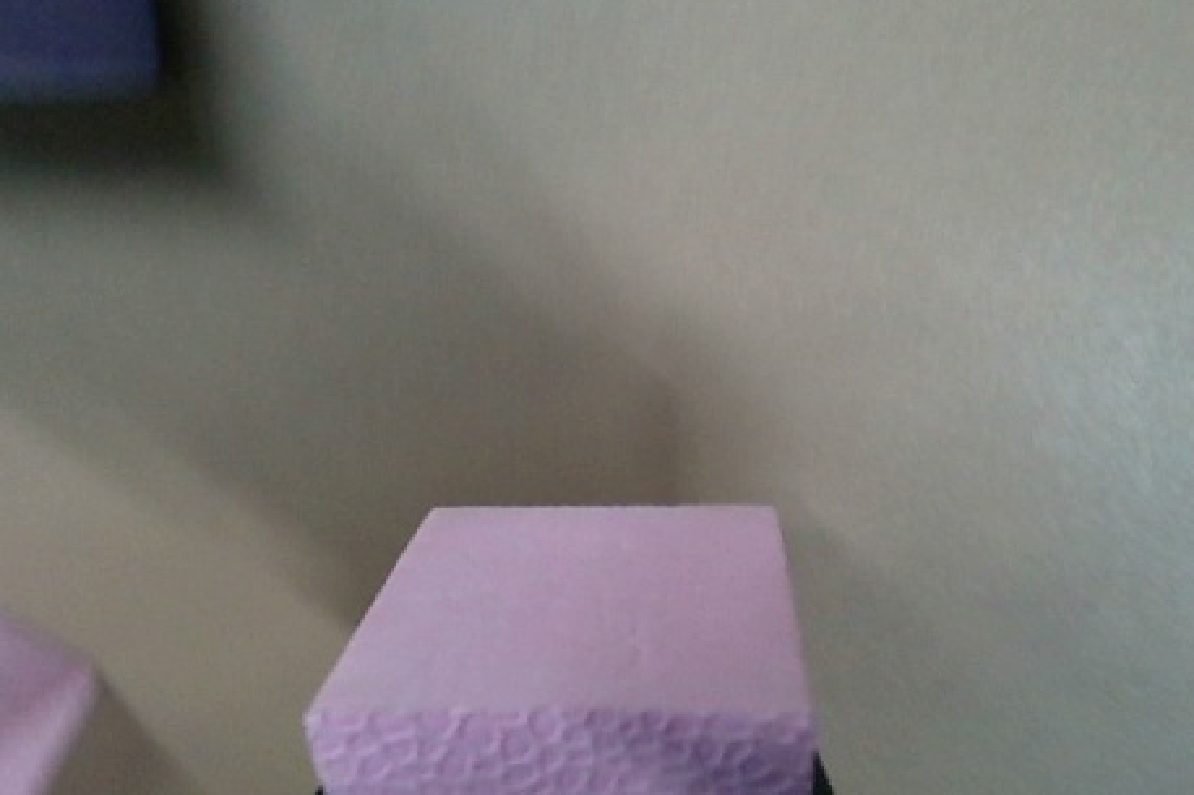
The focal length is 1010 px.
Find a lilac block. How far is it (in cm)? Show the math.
Location: (561, 725)
Edges: (319, 768), (812, 763)
Size in pixels = √((812 − 319)² + (768 − 763)²) = 493 px
True size ≈ 5.7 cm
Distance from the camera = focal length × true size / size in pixels = 1010 × 5.7 / 493 = 11.7 cm
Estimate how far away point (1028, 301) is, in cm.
18.6
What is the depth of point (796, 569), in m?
0.204
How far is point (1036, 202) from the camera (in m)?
0.181
